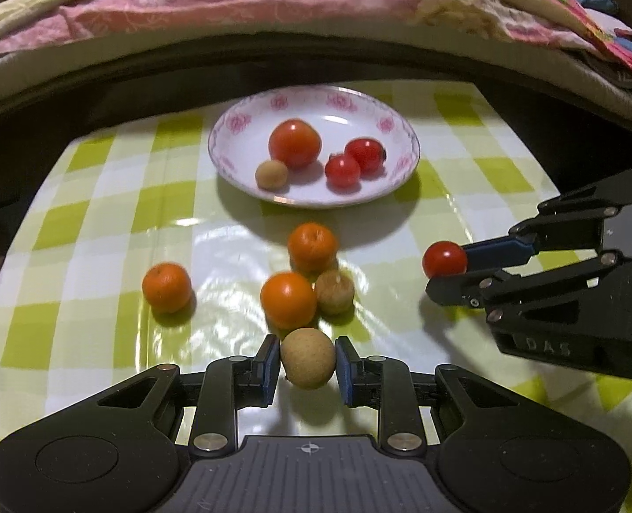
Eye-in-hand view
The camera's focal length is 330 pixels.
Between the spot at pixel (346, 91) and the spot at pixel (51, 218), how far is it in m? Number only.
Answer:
0.324
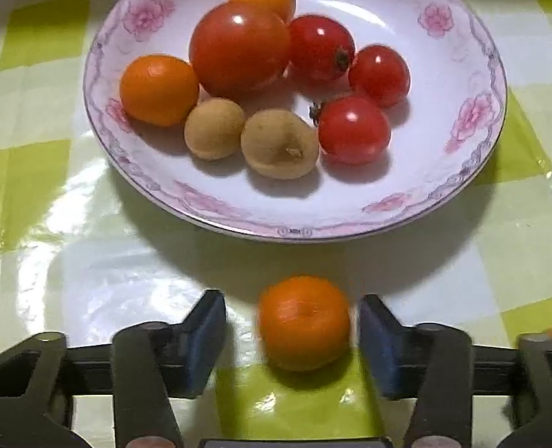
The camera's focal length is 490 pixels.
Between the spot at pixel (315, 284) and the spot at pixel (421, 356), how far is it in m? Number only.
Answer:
0.056
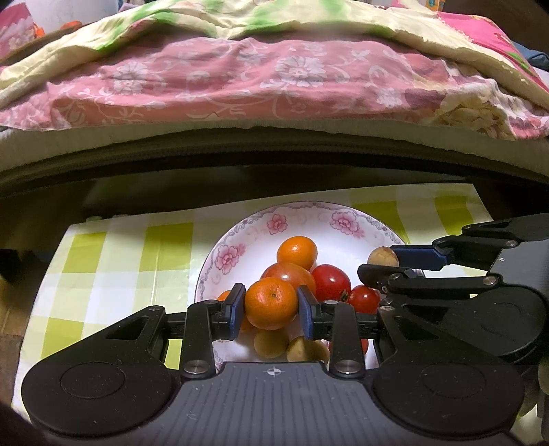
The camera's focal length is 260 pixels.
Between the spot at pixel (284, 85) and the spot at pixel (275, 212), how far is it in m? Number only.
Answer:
0.111
